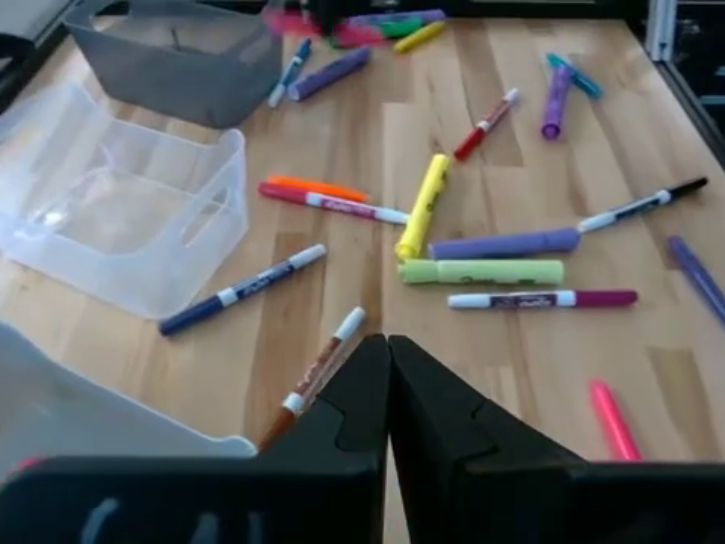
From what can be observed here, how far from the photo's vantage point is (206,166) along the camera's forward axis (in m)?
0.459

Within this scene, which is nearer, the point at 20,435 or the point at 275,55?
the point at 20,435

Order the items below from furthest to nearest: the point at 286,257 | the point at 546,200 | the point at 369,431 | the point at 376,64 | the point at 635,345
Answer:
the point at 376,64
the point at 546,200
the point at 286,257
the point at 635,345
the point at 369,431

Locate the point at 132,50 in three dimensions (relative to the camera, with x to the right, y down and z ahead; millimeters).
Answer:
(-219, -210, 458)

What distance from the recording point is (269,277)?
1.206ft

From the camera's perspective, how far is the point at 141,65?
1.539ft

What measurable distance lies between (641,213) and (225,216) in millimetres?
345

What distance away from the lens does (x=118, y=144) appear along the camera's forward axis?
48.0 centimetres

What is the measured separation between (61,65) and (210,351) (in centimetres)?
46.0

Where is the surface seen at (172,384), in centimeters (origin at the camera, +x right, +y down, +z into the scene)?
(-12.5, 7.4, 31.9)

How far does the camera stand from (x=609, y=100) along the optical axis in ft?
1.746

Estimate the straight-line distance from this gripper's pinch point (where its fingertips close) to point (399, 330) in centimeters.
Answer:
23.9

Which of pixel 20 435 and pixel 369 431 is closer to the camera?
pixel 369 431

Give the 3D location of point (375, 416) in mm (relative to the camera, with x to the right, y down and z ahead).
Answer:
(2, 20, 68)

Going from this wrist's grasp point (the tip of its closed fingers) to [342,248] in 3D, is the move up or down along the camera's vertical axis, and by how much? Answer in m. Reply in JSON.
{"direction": "up", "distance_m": 0.039}

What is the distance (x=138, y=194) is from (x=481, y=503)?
0.448 metres

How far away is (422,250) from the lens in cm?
39.4

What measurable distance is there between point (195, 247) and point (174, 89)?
0.224 metres

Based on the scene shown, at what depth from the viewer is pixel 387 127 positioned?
19.62 inches

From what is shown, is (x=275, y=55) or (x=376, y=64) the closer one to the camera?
(x=275, y=55)

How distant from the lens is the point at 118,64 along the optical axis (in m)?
0.481

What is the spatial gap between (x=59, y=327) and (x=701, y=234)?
50.7 cm

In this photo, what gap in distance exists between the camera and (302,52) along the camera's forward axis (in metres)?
0.580

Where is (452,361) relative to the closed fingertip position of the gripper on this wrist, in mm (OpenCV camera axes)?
(53, 41, 222)

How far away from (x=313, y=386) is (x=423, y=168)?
240 mm

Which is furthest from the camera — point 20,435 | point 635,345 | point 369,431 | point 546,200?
point 546,200

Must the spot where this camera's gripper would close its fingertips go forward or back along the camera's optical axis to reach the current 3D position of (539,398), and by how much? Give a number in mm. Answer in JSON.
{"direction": "forward", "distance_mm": 206}
